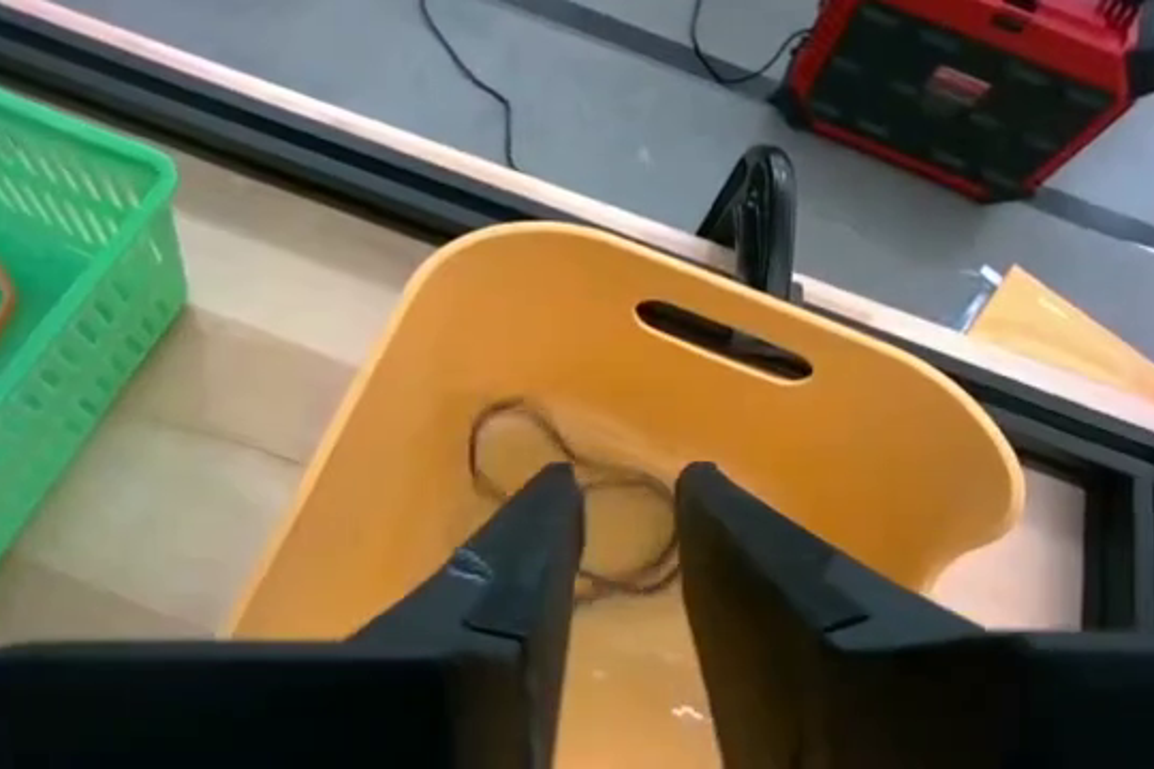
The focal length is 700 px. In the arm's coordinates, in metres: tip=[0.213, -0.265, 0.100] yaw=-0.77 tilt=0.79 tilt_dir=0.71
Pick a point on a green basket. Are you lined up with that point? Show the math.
Green basket: pixel (16, 180)
Where the gripper would land if lowered vertically: (574, 588)
Gap right in the picture ≈ -0.174 m
Gap up in the picture ≈ 0.113 m
Picture right, in the arm's axes = (cos(yaw), sin(yaw)) = (cos(-0.77), sin(-0.77)) = (0.718, -0.696)
Picture up, in the arm's axes = (-sin(yaw), cos(yaw)) = (0.696, 0.718)
Move = gap right * picture right + gap up * picture up = -0.174 * (0.718, -0.696) + 0.113 * (0.696, 0.718) = (-0.046, 0.202) m
New position = tip + move = (0.213, -0.265) + (-0.046, 0.202) = (0.167, -0.063) m
Length of the move = sqrt((-0.046)^2 + 0.202^2) = 0.207 m
Lined up (within 0.02 m)? 0.207 >= 0.02, so no
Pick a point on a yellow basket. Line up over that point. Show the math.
Yellow basket: pixel (862, 447)
Where the gripper would land if lowered vertically: (574, 588)
Gap right in the picture ≈ 0.068 m
Gap up in the picture ≈ 0.029 m
Picture right, in the arm's axes = (cos(yaw), sin(yaw)) = (cos(-0.77), sin(-0.77)) = (0.718, -0.696)
Picture up, in the arm's axes = (-sin(yaw), cos(yaw)) = (0.696, 0.718)
Move = gap right * picture right + gap up * picture up = 0.068 * (0.718, -0.696) + 0.029 * (0.696, 0.718) = (0.069, -0.027) m
New position = tip + move = (0.213, -0.265) + (0.069, -0.027) = (0.282, -0.292) m
Length of the move = sqrt(0.069^2 + (-0.027)^2) = 0.074 m
Lined up already (within 0.02 m)? 0.074 >= 0.02, so no
